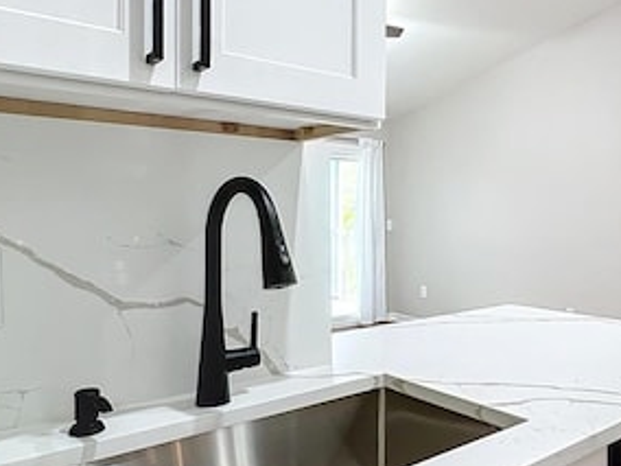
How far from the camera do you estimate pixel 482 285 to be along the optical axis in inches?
228

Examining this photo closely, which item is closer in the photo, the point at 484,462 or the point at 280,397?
the point at 484,462

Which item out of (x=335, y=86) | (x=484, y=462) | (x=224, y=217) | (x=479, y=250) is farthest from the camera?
(x=479, y=250)

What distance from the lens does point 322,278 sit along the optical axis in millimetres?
1410

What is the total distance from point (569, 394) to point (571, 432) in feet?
0.66

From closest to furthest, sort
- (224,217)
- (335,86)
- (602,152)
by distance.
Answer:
1. (335,86)
2. (224,217)
3. (602,152)

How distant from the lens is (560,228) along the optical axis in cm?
497

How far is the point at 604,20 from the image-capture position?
4521 millimetres

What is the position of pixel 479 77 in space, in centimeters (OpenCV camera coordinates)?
(161, -147, 566)

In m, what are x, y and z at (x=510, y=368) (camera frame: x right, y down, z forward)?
(0.44, 0.30, 1.31)

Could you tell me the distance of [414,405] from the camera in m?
1.26

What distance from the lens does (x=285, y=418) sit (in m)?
1.23

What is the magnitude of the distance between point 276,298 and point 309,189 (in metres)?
0.25

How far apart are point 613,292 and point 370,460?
12.8 ft

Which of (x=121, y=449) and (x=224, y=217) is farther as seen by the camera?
(x=224, y=217)

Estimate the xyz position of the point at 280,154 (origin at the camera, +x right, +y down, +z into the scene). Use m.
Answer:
(-0.05, -0.17, 1.35)

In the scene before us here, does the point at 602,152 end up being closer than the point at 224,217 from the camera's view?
No

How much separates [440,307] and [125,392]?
17.9 feet

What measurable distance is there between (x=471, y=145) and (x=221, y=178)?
491 cm

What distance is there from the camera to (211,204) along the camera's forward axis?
124 cm

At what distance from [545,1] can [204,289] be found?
13.4 feet

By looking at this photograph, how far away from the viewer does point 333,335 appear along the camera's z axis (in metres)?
1.54

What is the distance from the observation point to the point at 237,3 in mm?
929
